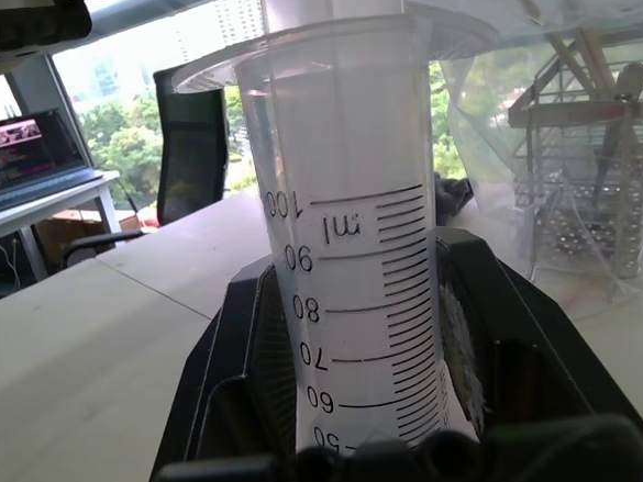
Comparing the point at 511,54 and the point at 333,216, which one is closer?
the point at 333,216

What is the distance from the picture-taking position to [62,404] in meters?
0.287

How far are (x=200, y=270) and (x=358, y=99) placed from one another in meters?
0.433

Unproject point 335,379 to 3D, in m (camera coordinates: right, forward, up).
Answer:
(0.003, 0.086, -0.028)

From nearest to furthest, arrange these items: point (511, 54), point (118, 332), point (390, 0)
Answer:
point (390, 0) < point (511, 54) < point (118, 332)

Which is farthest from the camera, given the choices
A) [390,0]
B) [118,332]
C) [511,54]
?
[118,332]

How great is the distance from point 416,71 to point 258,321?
0.052m

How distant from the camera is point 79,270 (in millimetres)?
514

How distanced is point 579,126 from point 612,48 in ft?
0.147

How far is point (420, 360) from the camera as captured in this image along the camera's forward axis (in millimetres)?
88

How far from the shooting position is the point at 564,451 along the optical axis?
0.057 metres

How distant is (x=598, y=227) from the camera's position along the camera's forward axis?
0.302m

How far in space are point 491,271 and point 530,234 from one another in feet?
0.815

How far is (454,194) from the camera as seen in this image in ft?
1.594

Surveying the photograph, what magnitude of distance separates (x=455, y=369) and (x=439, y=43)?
2.47 inches

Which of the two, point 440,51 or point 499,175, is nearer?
point 440,51

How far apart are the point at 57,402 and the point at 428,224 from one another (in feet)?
1.022

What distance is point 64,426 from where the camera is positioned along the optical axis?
26.9 cm

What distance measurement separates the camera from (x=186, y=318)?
0.380m

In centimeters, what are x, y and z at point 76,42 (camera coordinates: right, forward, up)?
(-7.0, 12.0, 5.7)

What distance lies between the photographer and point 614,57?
0.834 ft

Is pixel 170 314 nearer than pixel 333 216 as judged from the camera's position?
No

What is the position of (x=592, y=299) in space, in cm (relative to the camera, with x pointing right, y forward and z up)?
(19.7, 31.8, -4.2)
